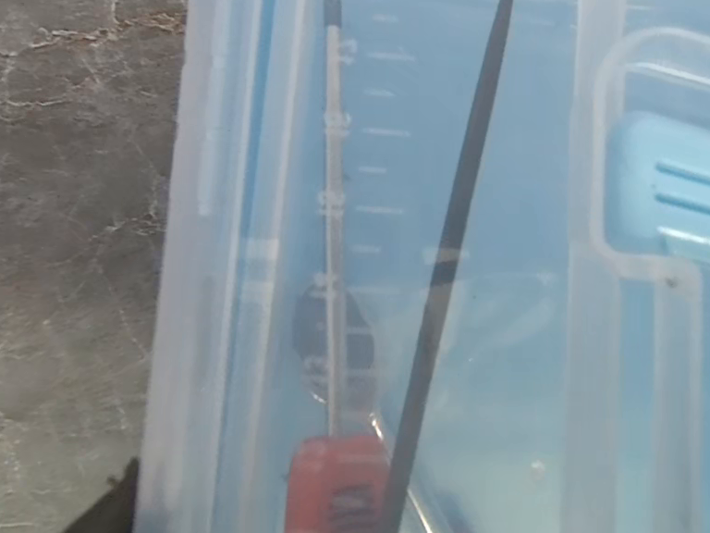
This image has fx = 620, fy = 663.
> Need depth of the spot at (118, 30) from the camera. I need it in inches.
That's 8.2in.
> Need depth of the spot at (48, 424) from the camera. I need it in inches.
That's 8.3in.
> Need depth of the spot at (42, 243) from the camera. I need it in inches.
That's 8.3in.
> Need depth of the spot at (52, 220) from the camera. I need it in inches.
That's 8.2in.
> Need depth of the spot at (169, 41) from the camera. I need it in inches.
That's 8.2in.
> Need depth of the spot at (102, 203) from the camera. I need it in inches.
That's 8.2in.
